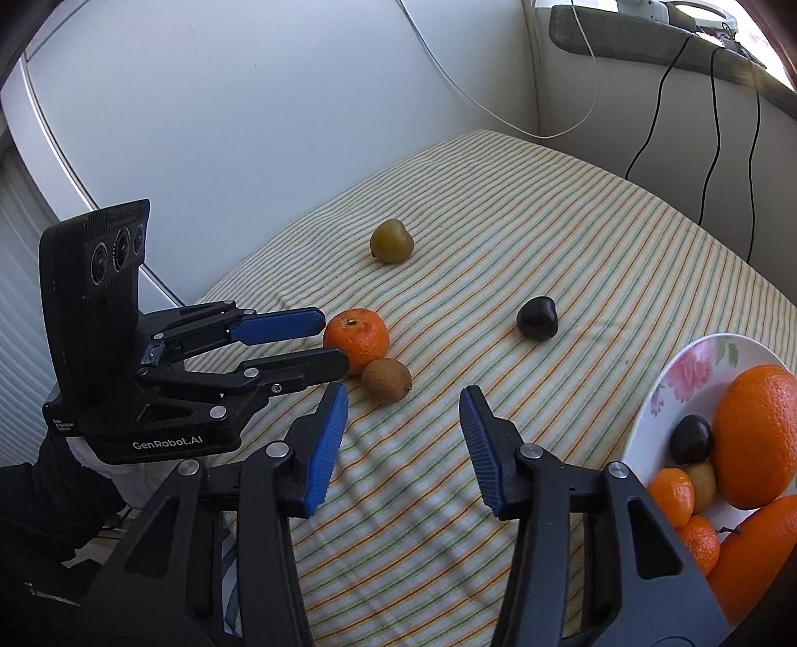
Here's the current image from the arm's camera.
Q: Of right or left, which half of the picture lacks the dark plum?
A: Left.
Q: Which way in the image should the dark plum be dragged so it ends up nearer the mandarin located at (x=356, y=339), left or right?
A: Left.
